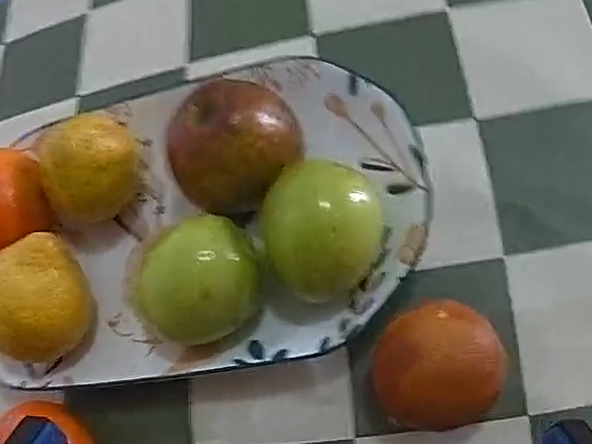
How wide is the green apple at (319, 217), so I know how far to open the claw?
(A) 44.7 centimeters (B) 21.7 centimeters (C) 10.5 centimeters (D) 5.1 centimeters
(D) 5.1 centimeters
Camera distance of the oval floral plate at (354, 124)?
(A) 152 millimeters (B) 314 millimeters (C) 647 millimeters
(B) 314 millimeters
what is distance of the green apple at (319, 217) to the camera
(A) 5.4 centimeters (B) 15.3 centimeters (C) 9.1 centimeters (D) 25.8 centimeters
(D) 25.8 centimeters
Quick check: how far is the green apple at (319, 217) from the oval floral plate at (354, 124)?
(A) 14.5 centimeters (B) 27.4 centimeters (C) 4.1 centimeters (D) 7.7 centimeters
(D) 7.7 centimeters
